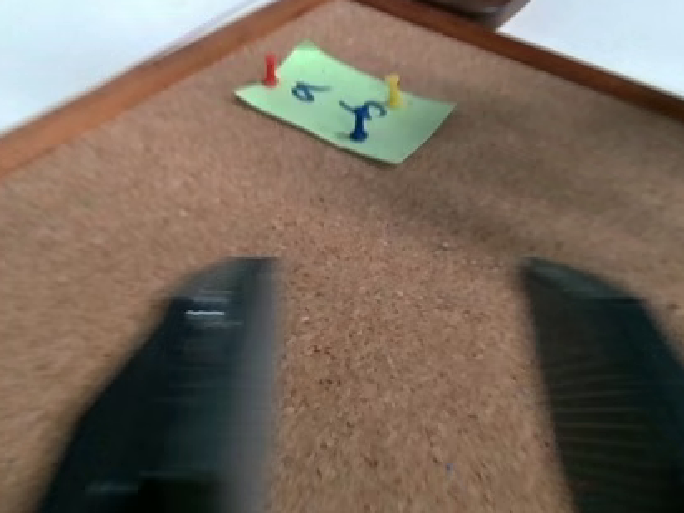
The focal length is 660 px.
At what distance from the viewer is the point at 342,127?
0.259 meters

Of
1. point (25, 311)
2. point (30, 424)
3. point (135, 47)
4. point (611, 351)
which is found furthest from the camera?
point (135, 47)

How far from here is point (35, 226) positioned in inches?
8.05

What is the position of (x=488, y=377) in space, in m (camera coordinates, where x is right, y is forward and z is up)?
(0.040, 0.180, -0.033)

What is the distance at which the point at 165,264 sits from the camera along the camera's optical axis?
0.199m

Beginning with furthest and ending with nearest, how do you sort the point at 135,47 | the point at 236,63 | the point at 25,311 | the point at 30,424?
1. the point at 135,47
2. the point at 236,63
3. the point at 25,311
4. the point at 30,424

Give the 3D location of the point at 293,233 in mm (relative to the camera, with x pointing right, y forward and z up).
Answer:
(-16, 214, 8)

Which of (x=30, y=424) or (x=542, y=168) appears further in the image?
(x=542, y=168)

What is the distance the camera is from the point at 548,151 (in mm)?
260

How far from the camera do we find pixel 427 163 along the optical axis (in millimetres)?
248

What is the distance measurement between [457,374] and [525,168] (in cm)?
10.5

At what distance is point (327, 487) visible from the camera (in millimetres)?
153

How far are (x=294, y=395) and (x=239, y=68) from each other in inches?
6.64

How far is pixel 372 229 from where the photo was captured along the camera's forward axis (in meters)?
0.219

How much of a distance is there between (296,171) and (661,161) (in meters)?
0.146

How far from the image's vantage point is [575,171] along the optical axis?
25.2 cm

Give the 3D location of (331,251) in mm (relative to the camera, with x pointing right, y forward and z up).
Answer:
(-4, 209, 2)

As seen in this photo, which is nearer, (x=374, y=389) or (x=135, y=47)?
(x=374, y=389)

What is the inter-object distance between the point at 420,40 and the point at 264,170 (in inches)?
5.18

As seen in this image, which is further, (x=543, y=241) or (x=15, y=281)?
(x=543, y=241)

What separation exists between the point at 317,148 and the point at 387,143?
0.027 m

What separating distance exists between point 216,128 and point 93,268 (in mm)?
82

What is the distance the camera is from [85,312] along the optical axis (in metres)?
0.183
